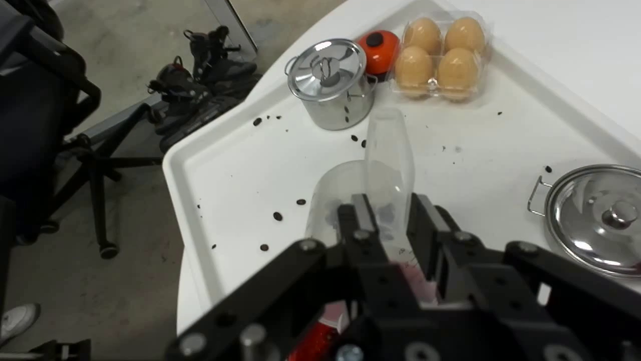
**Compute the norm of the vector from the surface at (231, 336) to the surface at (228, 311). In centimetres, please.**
The estimated distance from the surface at (228, 311) to the surface at (231, 336) is 0.8 centimetres.

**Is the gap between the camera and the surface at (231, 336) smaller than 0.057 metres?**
no

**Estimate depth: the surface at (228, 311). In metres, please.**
From the lens, the surface at (228, 311) is about 0.092 metres away.

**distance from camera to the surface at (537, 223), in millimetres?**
In this image, the depth of the surface at (537, 223) is roughly 350 millimetres.

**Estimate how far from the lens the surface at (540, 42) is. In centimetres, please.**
The depth of the surface at (540, 42) is 44.8 centimetres.

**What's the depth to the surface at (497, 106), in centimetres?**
The z-distance from the camera to the surface at (497, 106) is 42.2 centimetres.

